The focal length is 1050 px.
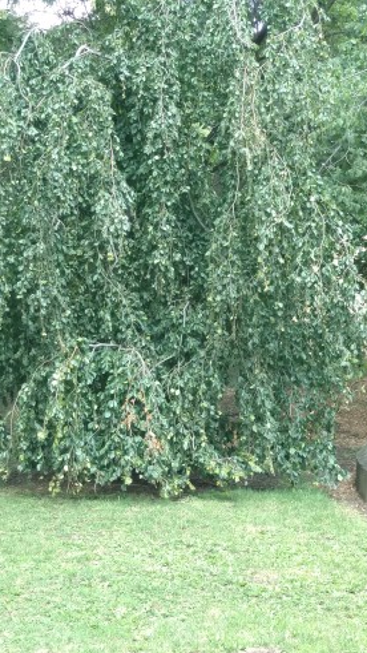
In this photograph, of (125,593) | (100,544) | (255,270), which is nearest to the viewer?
(125,593)

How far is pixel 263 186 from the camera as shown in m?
8.88

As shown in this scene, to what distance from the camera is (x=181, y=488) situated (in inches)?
377

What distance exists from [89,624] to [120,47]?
231 inches

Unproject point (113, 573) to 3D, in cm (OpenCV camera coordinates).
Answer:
(-44, 154, 671)

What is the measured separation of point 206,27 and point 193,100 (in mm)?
691

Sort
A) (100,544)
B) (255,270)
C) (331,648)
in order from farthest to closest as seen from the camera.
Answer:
(255,270)
(100,544)
(331,648)

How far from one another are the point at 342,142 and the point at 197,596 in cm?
648

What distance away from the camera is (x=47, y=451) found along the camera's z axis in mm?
9336

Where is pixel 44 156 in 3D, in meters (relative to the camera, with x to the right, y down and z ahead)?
(-1.20, -1.47, 9.02)

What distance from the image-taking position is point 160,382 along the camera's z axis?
9.39m

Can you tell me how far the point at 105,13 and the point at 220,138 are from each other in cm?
223

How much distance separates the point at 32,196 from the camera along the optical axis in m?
9.04

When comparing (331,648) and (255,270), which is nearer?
(331,648)

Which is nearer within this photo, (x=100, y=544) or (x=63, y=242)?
(x=100, y=544)

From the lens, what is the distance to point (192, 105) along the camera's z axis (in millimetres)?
9807

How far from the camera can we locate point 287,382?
9.87 m

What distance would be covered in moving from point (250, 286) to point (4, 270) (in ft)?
7.07

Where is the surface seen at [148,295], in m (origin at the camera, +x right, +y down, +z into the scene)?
(-0.33, -0.29, 9.84)

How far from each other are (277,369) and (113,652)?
493 cm

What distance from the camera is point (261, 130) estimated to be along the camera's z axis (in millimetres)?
9142

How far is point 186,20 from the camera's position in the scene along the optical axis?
972cm

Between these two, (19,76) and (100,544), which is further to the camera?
(19,76)
